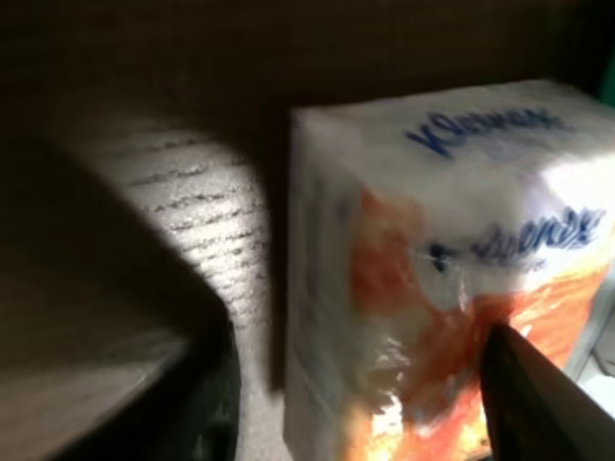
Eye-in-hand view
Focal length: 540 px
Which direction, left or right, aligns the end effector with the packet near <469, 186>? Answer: right
